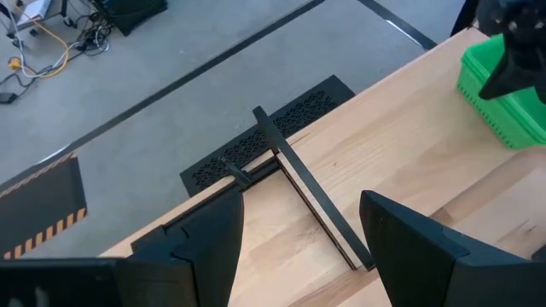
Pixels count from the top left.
[request] Need the closer of the point at (190, 110) and the green basket at pixel (500, 116) to the camera.
[reply] the green basket at pixel (500, 116)
[request] Which has the larger distance to the camera, the point at (220, 183) or the pale wood table at pixel (401, 146)?
[reply] the point at (220, 183)
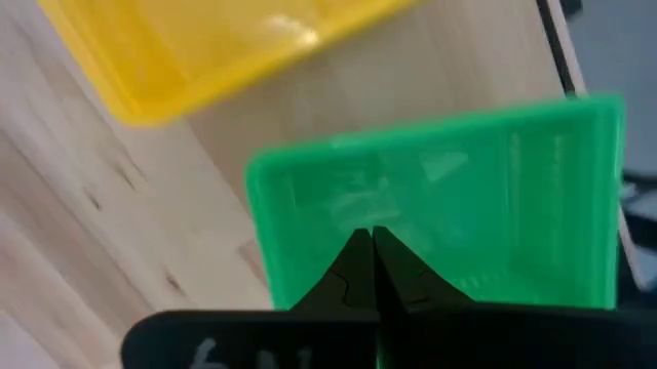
[request] Need the closer of the point at (121, 302) and the point at (425, 305) to the camera.
[reply] the point at (425, 305)
[request] Which has the larger distance to the camera, the point at (337, 274) or the point at (484, 247)?
[reply] the point at (484, 247)
